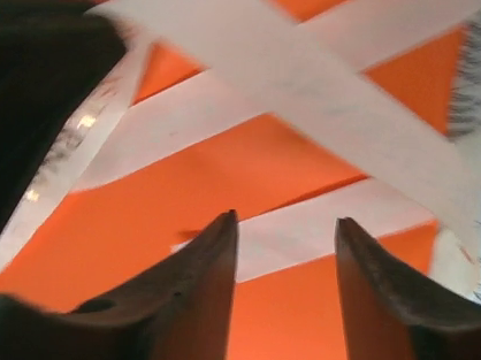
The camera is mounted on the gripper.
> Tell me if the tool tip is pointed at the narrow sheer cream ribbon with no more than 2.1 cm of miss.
no
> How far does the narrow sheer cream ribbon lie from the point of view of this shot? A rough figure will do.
13 cm.
